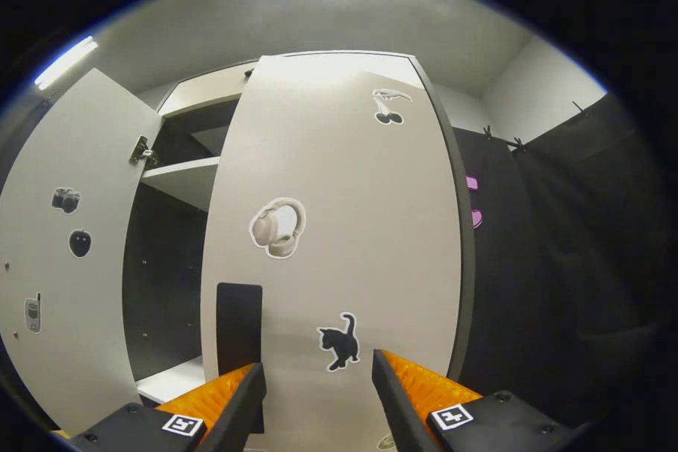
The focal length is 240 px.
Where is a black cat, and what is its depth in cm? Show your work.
Pixel: (340, 341)
Opposite edges: (318, 345), (358, 339)
Apparent size = √((358 - 318)² + (345 - 339)²) = 40 px
True size ≈ 3.8 cm
Distance from the camera = focal length × true size / apparent size = 240 × 3.8 / 40 = 22.8 cm
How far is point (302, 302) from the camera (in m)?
0.216
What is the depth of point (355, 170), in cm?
23.3
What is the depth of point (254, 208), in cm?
22.7
